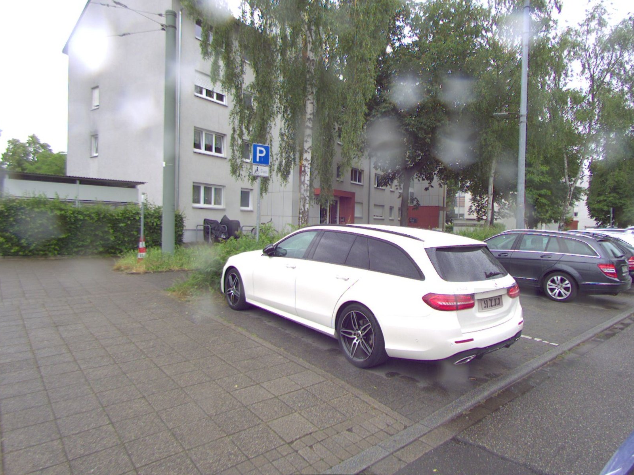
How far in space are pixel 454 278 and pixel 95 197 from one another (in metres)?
12.7

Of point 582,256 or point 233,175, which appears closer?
point 582,256

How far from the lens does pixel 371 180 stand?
3373 centimetres

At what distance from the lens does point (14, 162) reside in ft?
215

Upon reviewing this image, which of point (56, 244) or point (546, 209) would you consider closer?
point (56, 244)

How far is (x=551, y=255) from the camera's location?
27.5 feet

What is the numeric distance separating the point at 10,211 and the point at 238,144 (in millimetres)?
6382

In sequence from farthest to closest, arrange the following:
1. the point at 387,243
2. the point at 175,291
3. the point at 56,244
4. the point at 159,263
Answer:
the point at 56,244 > the point at 159,263 > the point at 175,291 > the point at 387,243

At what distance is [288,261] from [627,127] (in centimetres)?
3019

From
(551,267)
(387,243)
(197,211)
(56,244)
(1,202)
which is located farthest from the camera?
(197,211)

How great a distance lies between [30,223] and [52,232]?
0.59m

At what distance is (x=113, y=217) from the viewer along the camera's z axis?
12609 millimetres

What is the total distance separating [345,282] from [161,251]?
739 centimetres

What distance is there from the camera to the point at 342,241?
4585mm

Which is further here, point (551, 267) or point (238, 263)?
point (551, 267)

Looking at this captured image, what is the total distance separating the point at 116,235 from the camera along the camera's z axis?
41.8ft

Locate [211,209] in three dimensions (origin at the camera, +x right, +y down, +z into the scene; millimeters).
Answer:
(-5430, -1356, 20424)

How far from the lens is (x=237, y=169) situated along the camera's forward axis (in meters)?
12.4

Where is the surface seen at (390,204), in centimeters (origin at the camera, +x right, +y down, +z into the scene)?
(689, -299, 3669)

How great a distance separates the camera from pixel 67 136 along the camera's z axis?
2480 cm

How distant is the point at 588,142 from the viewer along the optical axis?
2559cm

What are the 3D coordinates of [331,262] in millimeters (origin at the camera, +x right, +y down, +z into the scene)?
(173, 290, 4762)

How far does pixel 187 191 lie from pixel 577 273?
54.1 feet
